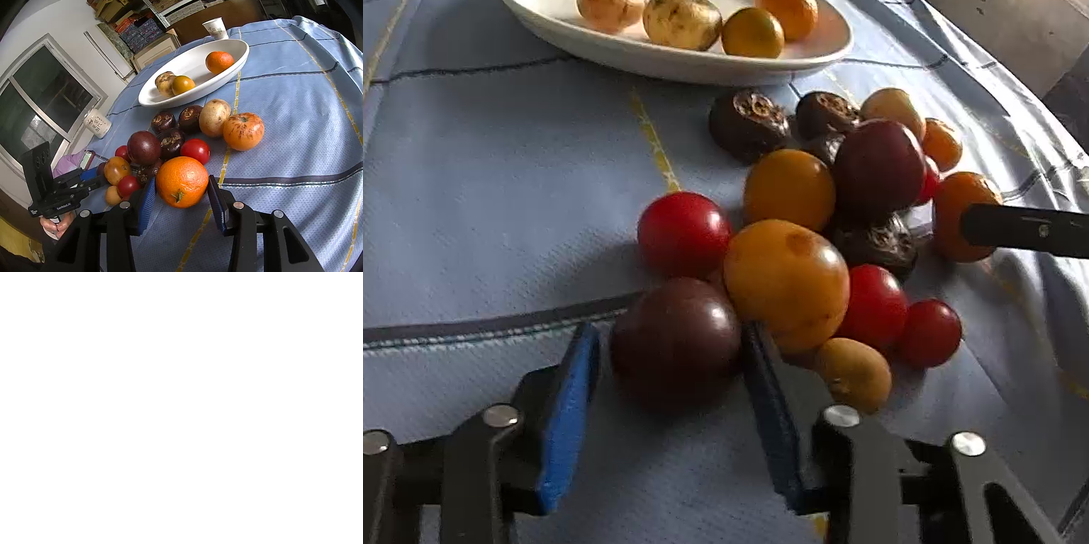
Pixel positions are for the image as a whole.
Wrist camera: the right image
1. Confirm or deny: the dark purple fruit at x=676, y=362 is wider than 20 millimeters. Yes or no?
Yes.
